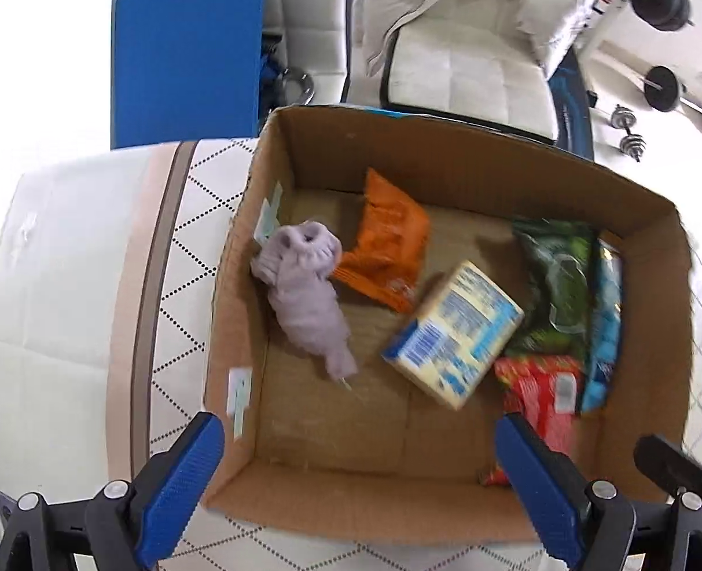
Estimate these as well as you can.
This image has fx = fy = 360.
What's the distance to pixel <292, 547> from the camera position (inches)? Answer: about 9.9 inches
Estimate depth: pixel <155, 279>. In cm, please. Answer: about 30.3 centimeters
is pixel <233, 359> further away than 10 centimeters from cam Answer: yep
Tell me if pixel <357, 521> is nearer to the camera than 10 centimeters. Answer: nope
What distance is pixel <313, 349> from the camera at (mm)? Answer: about 251 millimeters
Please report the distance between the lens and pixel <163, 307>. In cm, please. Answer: about 29.7 centimeters
